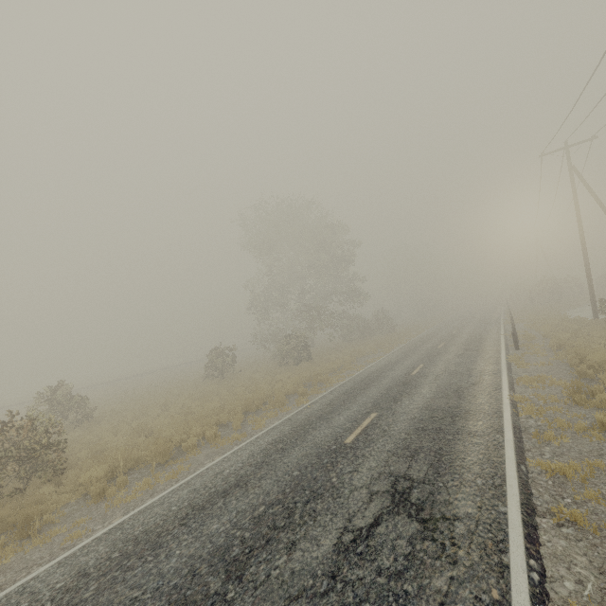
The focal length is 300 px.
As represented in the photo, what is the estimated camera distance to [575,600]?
11.1ft

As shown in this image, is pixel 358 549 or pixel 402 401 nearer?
pixel 358 549

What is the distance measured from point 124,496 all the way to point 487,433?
31.0ft

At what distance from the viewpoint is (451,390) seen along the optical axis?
10922 millimetres

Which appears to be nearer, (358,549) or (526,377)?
(358,549)

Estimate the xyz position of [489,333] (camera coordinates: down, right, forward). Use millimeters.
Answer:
(2326, 14066, 22906)

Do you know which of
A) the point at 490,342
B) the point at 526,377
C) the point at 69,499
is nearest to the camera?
the point at 69,499

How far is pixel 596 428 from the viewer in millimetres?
6781

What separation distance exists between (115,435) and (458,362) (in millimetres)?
17074

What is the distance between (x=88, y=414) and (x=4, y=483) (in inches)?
344

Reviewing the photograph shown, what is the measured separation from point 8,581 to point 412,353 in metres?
19.5

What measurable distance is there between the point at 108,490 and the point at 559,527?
402 inches

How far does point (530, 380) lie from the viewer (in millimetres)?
10852

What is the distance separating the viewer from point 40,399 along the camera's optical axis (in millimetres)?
17047

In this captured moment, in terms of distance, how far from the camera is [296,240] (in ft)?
109

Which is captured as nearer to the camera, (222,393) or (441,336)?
(222,393)

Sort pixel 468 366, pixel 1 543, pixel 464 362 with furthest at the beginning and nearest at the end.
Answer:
pixel 464 362 → pixel 468 366 → pixel 1 543

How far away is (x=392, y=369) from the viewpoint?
1628 centimetres

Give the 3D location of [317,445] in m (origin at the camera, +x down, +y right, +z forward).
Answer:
(3.88, 0.40, 8.26)

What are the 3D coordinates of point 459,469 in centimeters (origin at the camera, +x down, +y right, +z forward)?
(329, 311, 600)

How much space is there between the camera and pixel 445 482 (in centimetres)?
565
